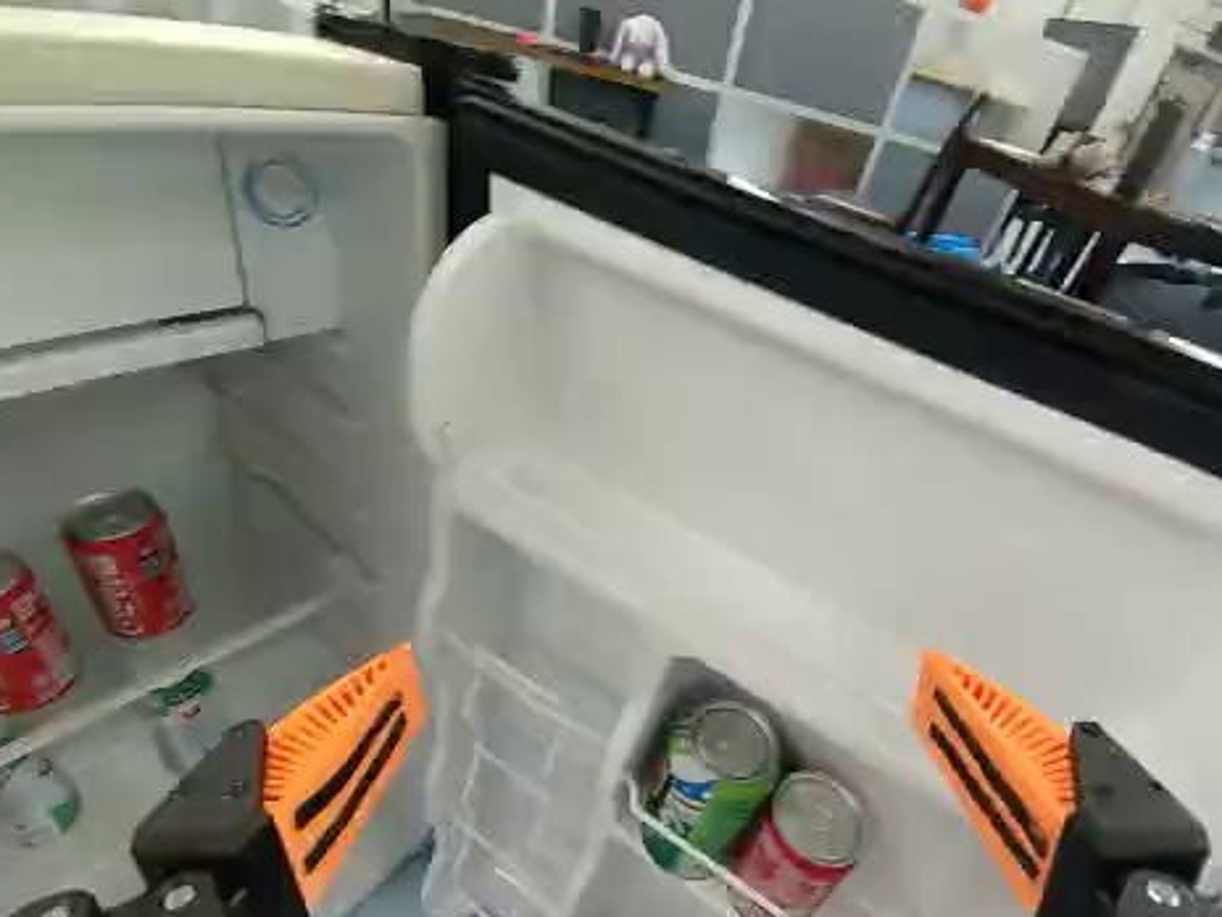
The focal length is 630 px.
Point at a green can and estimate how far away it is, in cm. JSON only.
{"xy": [722, 762], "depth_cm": 35.0}
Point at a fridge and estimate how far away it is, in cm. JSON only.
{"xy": [464, 375], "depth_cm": 31.5}
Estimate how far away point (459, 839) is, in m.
0.567
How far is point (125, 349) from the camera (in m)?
0.333
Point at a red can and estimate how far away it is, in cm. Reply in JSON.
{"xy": [119, 538], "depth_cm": 41.6}
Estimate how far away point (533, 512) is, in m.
0.327
